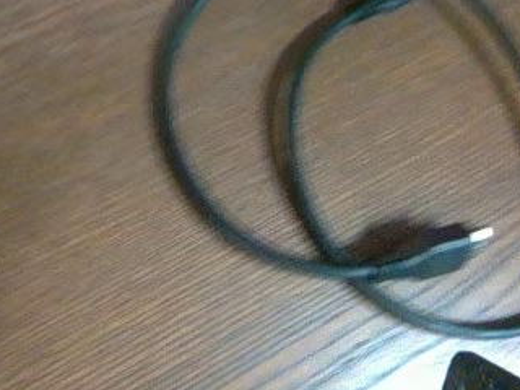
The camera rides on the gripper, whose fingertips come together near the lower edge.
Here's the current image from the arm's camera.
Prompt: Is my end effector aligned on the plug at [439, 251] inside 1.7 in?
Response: No.

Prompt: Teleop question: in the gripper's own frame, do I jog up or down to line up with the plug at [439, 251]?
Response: You'd move down.

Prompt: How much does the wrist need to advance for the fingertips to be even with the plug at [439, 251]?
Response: Around 3.7 in to go.

